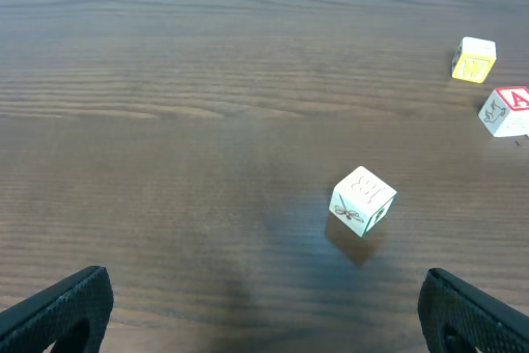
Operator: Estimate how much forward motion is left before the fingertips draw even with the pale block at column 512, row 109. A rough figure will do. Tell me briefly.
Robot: Estimated 8 in.
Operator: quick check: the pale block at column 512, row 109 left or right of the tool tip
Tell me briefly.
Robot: Pretty sure it's right.
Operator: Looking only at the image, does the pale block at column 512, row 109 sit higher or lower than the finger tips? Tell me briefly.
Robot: In the image, the pale block at column 512, row 109 appears higher than the finger tips.
